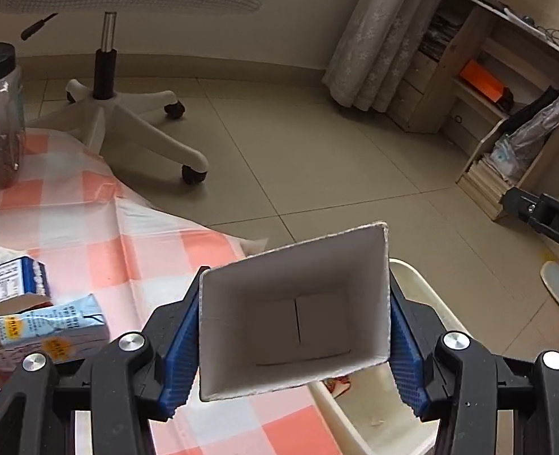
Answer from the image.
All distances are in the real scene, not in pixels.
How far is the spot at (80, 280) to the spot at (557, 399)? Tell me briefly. Looks like 36.2cm.
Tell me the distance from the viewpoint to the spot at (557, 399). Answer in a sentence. I'd say 5.0cm.
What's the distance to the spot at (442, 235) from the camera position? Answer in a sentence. The depth is 103.1cm.
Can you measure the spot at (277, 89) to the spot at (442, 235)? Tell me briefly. Somewhere around 89.2cm.
